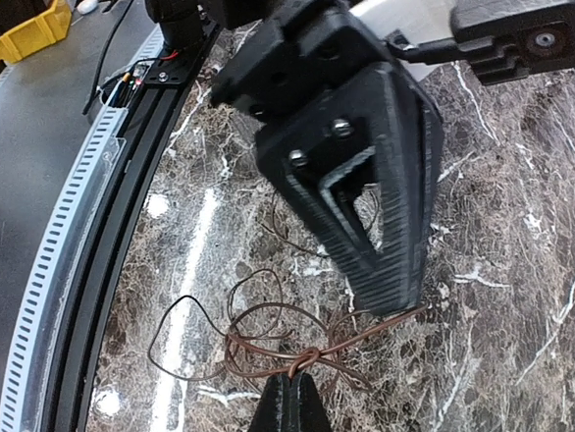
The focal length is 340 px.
Query: Determine whether the surface at 8,141 is positioned farther from the camera than the surface at 277,397. Reply YES or NO.
Result: YES
Query: Estimate the depth separation of the surface at 214,60 relative to the surface at 189,198. Answer in centimeters.
Result: 10.0 cm
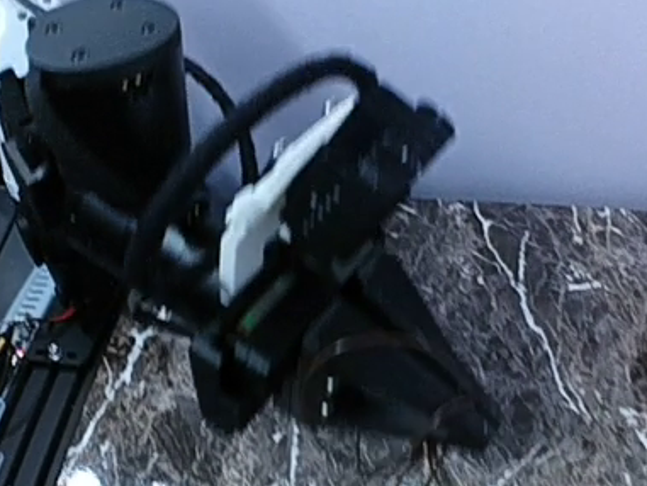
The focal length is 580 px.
Query: Determine whether the surface at 272,315 is positioned farther from the camera than the surface at 328,50. Reply YES or NO.
Result: NO
Query: Estimate the depth separation of the surface at 114,335 relative to the surface at 505,437. Answer in centimeters.
Result: 9.6 cm
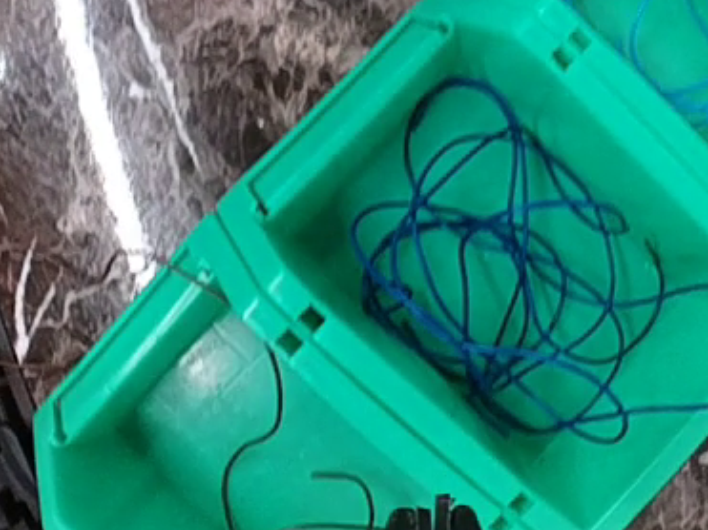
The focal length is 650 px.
Query: Determine whether the surface at 300,313 is positioned farther from the camera than the surface at 458,44. Reply YES or NO.
Result: NO
Query: Estimate the depth separation of the surface at 462,365 relative to the surface at 577,140. Answer in centimeters.
Result: 4.5 cm
